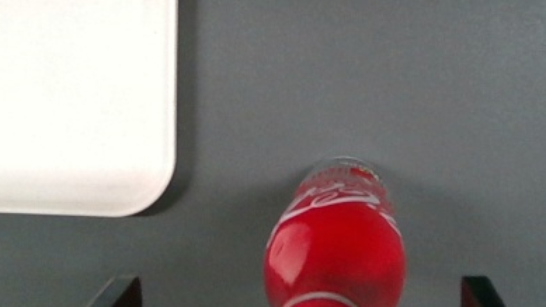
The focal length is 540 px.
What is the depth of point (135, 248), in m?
0.31
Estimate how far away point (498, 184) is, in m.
0.30
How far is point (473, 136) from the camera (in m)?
0.30
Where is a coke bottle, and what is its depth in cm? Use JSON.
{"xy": [333, 258], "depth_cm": 16.6}
